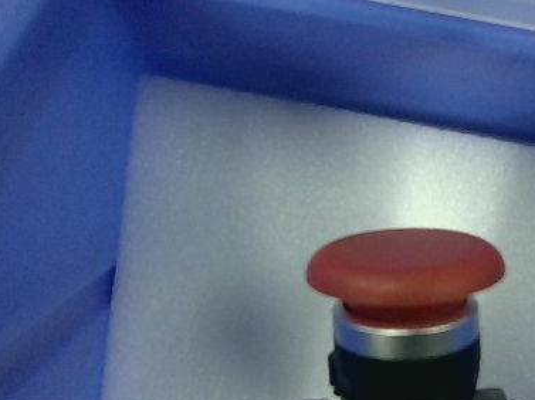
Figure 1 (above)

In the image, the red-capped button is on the right.
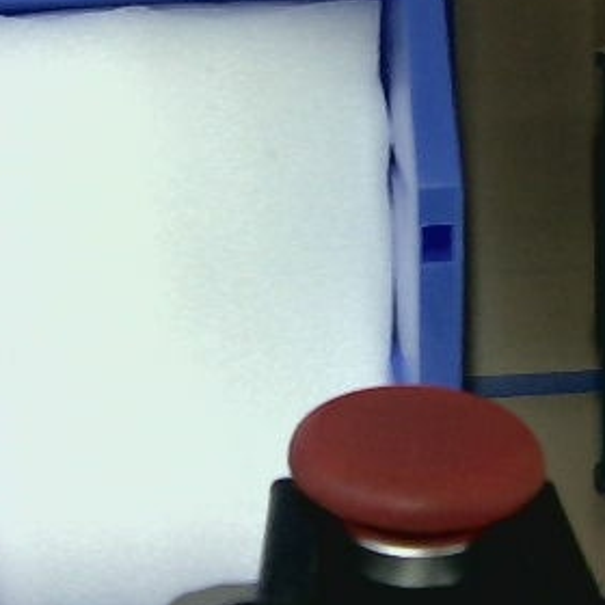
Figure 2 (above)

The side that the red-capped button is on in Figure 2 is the right.
